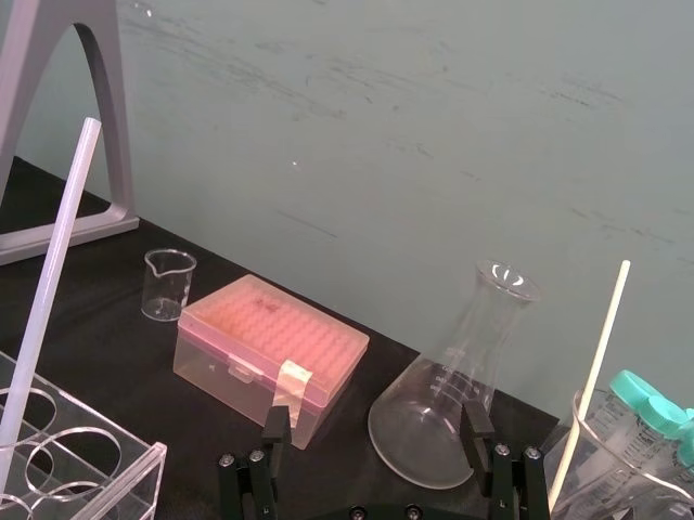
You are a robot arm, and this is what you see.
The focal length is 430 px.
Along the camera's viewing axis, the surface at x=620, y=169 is 21.7 inches out.
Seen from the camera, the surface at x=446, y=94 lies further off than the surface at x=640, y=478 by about 14.0 inches.
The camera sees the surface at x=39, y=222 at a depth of 16.4 inches.
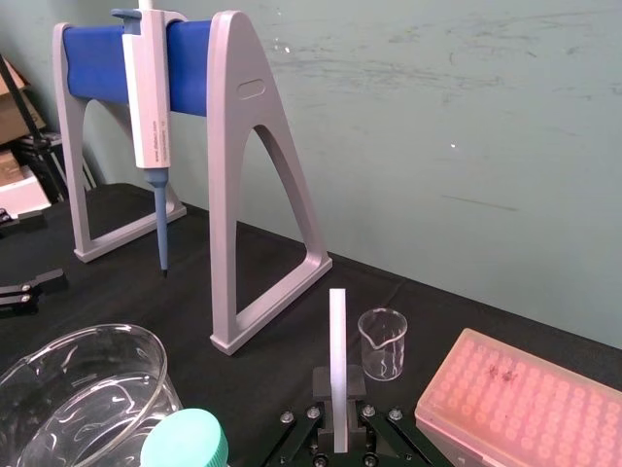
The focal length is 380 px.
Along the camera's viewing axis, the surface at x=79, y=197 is 18.6 inches out.
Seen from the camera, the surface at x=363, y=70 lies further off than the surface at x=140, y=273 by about 5.6 inches.
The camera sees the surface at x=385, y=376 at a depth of 12.6 inches.
